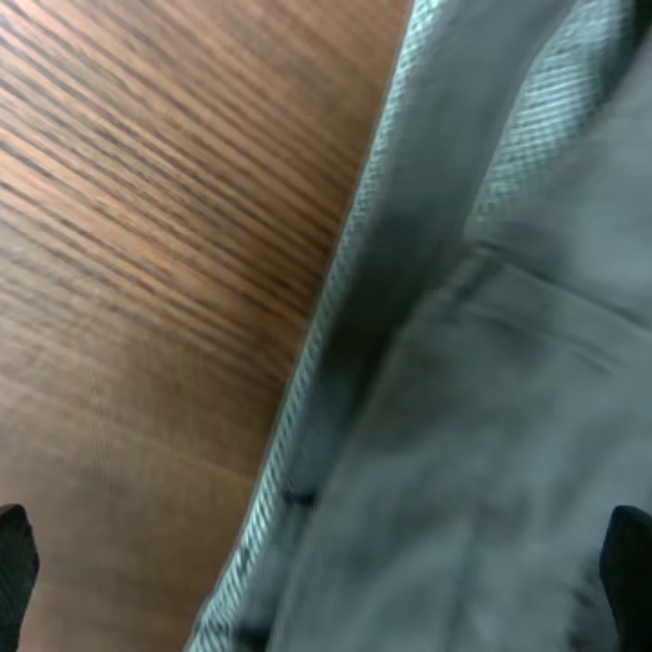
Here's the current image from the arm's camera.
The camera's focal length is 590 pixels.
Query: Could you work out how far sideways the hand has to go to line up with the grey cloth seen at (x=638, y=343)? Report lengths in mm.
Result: Right by 83 mm.
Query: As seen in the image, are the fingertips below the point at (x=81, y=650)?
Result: No.
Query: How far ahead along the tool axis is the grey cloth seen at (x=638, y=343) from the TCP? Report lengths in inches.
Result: 2.6 in.
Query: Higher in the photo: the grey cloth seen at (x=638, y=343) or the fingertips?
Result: The grey cloth seen at (x=638, y=343).
